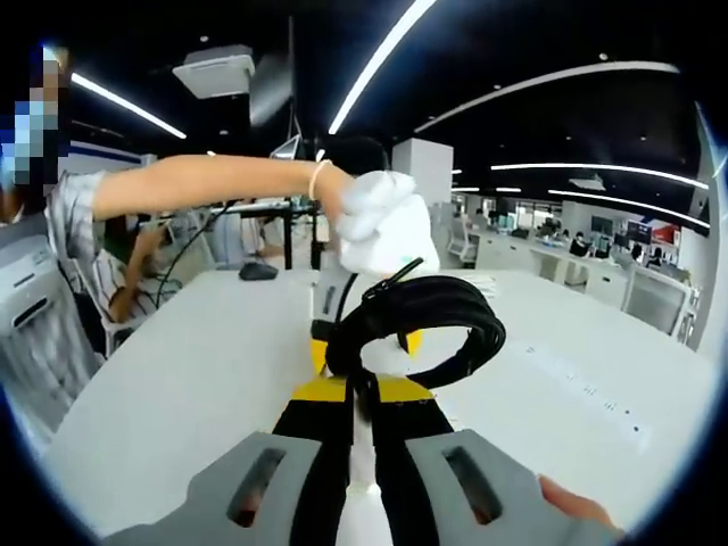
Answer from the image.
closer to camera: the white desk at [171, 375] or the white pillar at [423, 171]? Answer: The white desk
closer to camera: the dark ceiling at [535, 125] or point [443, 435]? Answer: Point [443, 435]
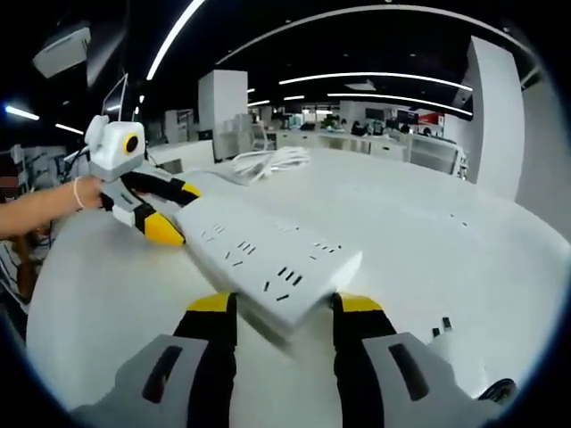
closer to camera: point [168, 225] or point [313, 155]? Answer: Point [168, 225]
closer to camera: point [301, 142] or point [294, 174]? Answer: Point [294, 174]
